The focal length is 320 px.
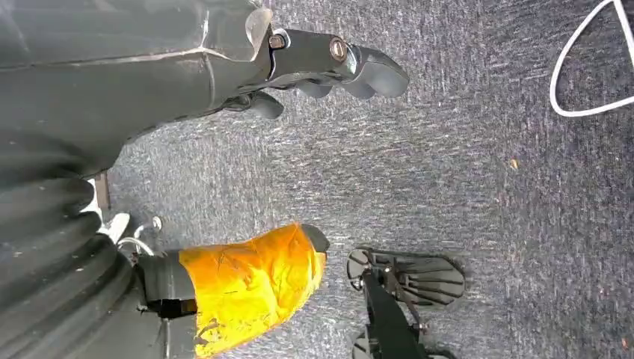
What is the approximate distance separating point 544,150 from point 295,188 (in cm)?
46.6

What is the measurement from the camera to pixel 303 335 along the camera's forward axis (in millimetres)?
782

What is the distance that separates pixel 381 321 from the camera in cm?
42.5

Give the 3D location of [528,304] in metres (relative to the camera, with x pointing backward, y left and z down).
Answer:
(-0.530, -0.339, 0.199)

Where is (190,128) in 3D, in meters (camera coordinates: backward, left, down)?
(-0.840, 0.352, -0.150)

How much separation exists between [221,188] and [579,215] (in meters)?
0.731

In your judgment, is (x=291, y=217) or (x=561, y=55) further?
(x=291, y=217)

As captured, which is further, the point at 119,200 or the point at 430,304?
the point at 119,200

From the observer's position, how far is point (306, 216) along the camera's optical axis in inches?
28.23

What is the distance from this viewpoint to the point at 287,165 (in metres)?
0.719

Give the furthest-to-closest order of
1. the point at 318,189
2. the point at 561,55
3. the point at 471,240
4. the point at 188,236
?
the point at 188,236, the point at 318,189, the point at 471,240, the point at 561,55

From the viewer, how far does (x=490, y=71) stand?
51.2cm

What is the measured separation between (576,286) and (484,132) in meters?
0.276

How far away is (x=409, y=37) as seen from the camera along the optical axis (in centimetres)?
56.7

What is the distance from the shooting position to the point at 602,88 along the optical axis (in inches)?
17.61

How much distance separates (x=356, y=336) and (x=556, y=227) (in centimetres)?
44.9

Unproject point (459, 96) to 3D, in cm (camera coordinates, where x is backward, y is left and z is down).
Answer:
(-53.9, -22.6, -15.0)

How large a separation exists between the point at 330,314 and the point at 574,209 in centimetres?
51.2

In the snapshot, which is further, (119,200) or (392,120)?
(119,200)

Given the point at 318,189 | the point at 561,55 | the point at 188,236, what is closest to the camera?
the point at 561,55

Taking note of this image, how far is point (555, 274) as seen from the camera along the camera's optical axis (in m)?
0.506

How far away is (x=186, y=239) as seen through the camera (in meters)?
0.925

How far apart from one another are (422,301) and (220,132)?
0.595 metres
